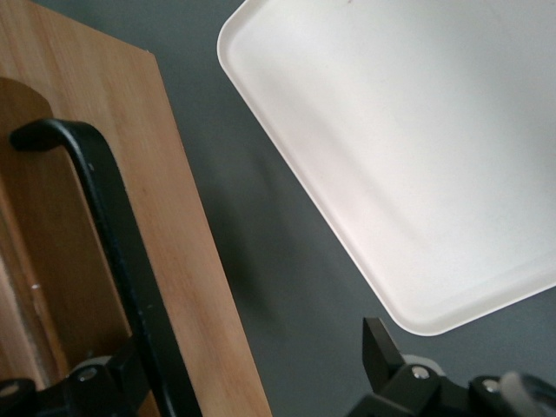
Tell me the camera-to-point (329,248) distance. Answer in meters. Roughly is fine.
about 0.36 m
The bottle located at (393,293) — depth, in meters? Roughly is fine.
can't see any bottle
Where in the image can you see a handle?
(114,244)
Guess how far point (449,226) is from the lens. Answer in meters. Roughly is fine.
about 0.32 m
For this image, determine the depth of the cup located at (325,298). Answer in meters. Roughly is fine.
not in this picture
